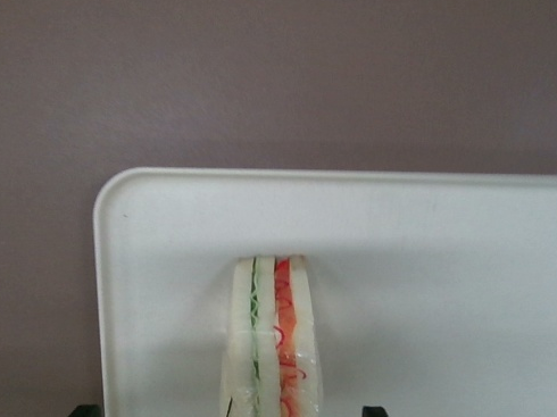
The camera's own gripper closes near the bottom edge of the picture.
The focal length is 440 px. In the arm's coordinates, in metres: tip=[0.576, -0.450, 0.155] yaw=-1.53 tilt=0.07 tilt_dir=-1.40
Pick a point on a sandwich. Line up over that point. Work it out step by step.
Sandwich: pixel (272, 377)
Where the gripper would land: (235, 341)
Gap right in the image: about 0.020 m
Gap up in the image: about -0.018 m
Image right, in the arm's axes = (cos(yaw), sin(yaw)) = (cos(-1.53), sin(-1.53)) = (0.041, -0.999)
Image up, in the arm's axes = (-sin(yaw), cos(yaw)) = (0.999, 0.041)
Move = gap right * image right + gap up * image up = 0.020 * (0.041, -0.999) + (-0.018) * (0.999, 0.041) = (-0.017, -0.021) m
New position = tip + move = (0.576, -0.450) + (-0.017, -0.021) = (0.559, -0.471) m
Distance to move = sqrt((-0.017)^2 + (-0.021)^2) = 0.027 m
Already lined up (within 0.02 m)? 0.027 >= 0.02, so no
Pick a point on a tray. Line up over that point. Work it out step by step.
Tray: pixel (447, 286)
Where the gripper would land: (235, 341)
Gap right in the image: about 0.155 m
Gap up in the image: about 0.014 m
Image right, in the arm's axes = (cos(yaw), sin(yaw)) = (cos(-1.53), sin(-1.53)) = (0.041, -0.999)
Image up, in the arm's axes = (-sin(yaw), cos(yaw)) = (0.999, 0.041)
Move = gap right * image right + gap up * image up = 0.155 * (0.041, -0.999) + 0.014 * (0.999, 0.041) = (0.020, -0.154) m
New position = tip + move = (0.576, -0.450) + (0.020, -0.154) = (0.596, -0.604) m
Distance to move = sqrt(0.020^2 + (-0.154)^2) = 0.155 m
Already lined up (within 0.02 m)? 0.155 >= 0.02, so no
